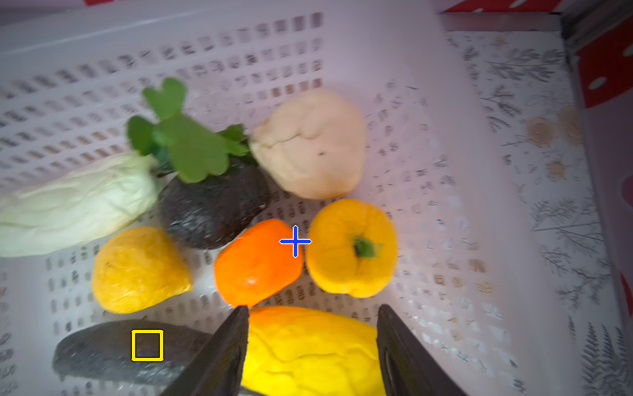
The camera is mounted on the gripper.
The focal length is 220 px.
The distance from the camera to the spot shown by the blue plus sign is 151mm.
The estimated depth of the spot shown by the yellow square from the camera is 150mm.
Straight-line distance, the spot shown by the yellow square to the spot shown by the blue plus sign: 120mm.
